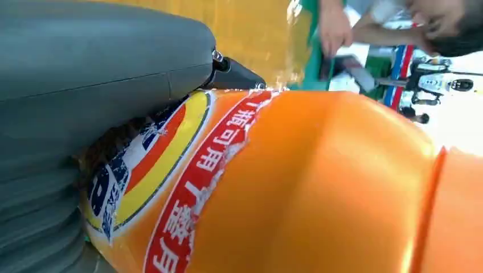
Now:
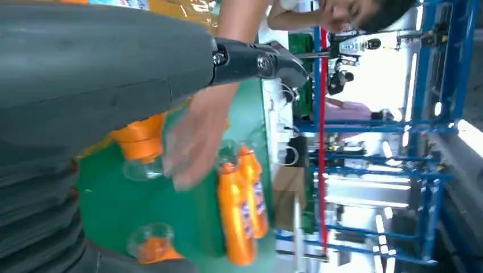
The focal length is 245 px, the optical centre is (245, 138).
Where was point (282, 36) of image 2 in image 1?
[360, 53]
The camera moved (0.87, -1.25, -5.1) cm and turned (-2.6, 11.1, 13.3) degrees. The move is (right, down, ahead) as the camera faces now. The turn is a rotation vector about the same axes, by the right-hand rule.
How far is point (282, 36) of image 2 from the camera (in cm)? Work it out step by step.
Match in image 1: (360, 53)
Lens distortion: small
With the camera's turn undone = (360, 53) rotated by (2.6, -11.1, -13.3) degrees = (286, 28)
Shift in y = 28 − 36 = -8 px, too small to triangulate
Estimated depth ≈ 100.4 cm
